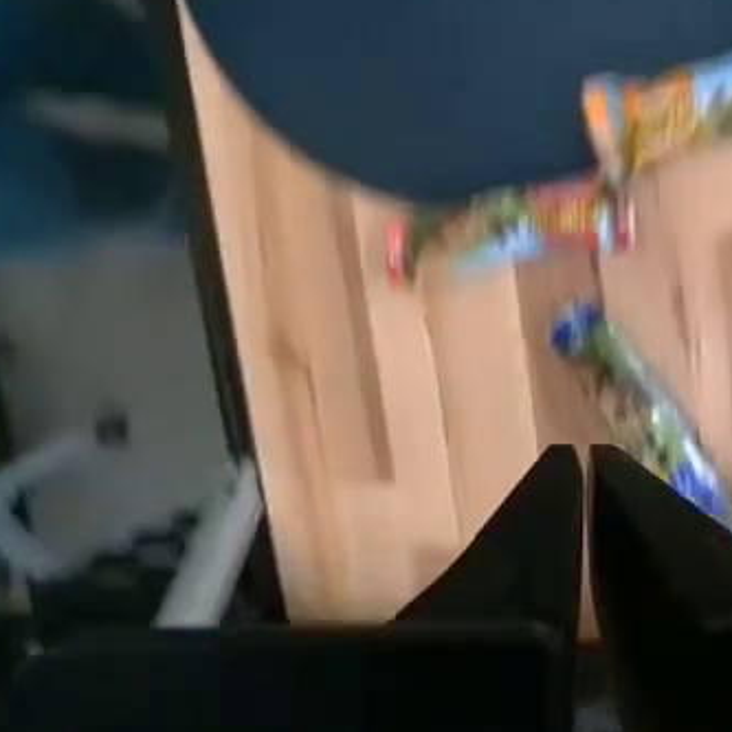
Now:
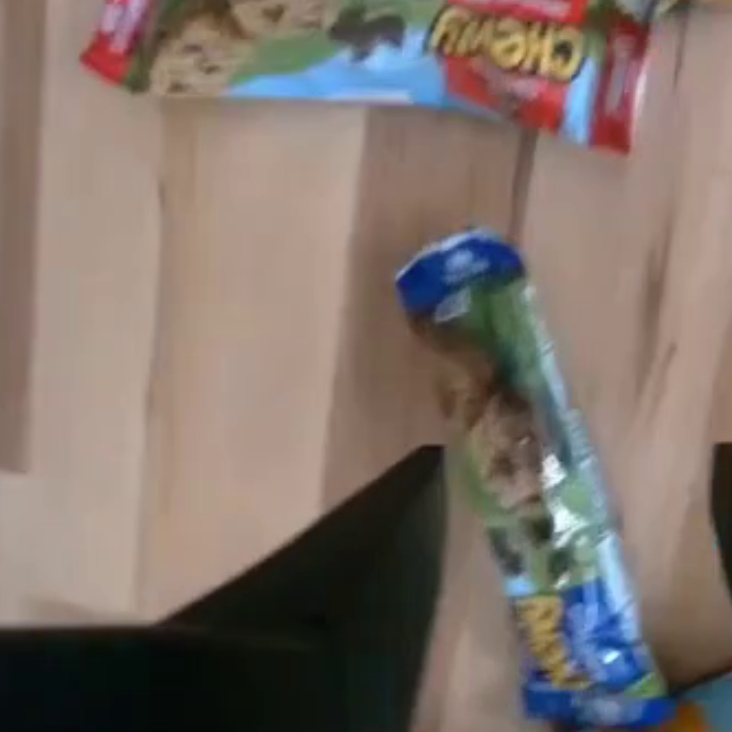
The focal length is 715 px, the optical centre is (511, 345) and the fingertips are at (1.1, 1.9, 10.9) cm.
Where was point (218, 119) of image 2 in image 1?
[446, 291]
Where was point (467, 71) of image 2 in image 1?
[552, 233]
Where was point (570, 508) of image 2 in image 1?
[660, 427]
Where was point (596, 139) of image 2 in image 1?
[617, 248]
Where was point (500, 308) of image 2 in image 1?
[598, 341]
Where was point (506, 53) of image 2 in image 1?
[566, 220]
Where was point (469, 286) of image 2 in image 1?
[581, 335]
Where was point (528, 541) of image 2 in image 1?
[644, 446]
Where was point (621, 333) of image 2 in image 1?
[669, 327]
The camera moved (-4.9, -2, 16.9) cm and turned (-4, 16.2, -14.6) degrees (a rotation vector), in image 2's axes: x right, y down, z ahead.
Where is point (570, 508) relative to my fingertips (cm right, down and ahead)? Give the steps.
Match in image 1: (660, 427)
Lens distortion: small
Without the rotation = (660, 427) rotated by (4, -16.2, 14.6) degrees = (439, 385)
Parallax in x = 439 - 570 = -131 px
Pixels from centre = 439 - 511 = -72 px
Depth = (focal length · move right - pixels from centre · move ahead) / parallax = (715 · (-4.9) - (-72) · 16.9) / (-131) = (-3503.5 - (-1216.8)) / (-131) = -2286.7 / (-131) = 17.5 cm
Right of the camera = (x - centre x) · depth / focal length = (570 - 511) · 17.5 / 715 = 1.4 cm
Down from the camera = (y - centre y) · depth / focal length = (508 - 345) · 17.5 / 715 = 4.0 cm
From the fingertips = (right, down, depth) - fingertips = (1.4, 4.0, 17.5) - (1.1, 1.9, 10.9) = (0.3, 2.1, 6.6) cm
Is that point where the fingertips would close? no
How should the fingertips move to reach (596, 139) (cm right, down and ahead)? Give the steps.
Match in image 1: (617, 248)
Lens distortion: small
Without the rotation = (617, 248) rotated by (4, -16.2, 14.6) degrees = (443, 202)
Parallax in x = 443 - 596 = -153 px
Pixels from centre = 443 - 511 = -68 px
Depth = (focal length · move right - pixels from centre · move ahead) / parallax = (715 · (-4.9) - (-68) · 16.9) / (-153) = (-3503.5 - (-1149.2)) / (-153) = -2354.3 / (-153) = 15.4 cm
Right of the camera = (x - centre x) · depth / focal length = (596 - 511) · 15.4 / 715 = 1.8 cm
Down from the camera = (y - centre y) · depth / focal length = (139 - 345) · 15.4 / 715 = -4.4 cm
From the fingertips = (right, down, depth) - fingertips = (1.8, -4.4, 15.4) - (1.1, 1.9, 10.9) = (0.7, -6.3, 4.5) cm
Is that point where the fingertips would close? no
